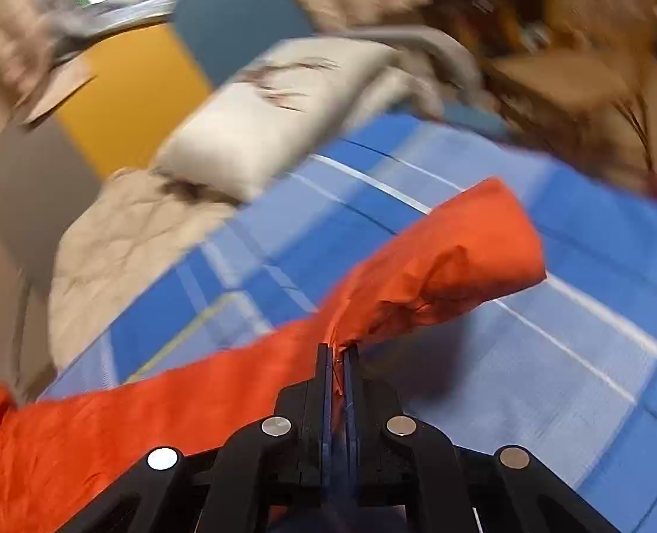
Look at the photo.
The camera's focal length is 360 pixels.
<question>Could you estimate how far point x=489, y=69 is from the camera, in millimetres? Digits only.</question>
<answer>919</answer>
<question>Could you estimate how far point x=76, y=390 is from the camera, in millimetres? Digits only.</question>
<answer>342</answer>
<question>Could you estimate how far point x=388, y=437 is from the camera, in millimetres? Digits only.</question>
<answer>74</answer>
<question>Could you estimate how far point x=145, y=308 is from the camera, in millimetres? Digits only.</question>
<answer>388</answer>
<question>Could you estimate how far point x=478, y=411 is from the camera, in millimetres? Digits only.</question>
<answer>188</answer>
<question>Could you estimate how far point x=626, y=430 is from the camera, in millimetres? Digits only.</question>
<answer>138</answer>
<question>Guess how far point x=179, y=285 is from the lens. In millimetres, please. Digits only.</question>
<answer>390</answer>
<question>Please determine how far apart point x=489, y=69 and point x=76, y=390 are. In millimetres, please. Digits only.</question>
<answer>1237</answer>
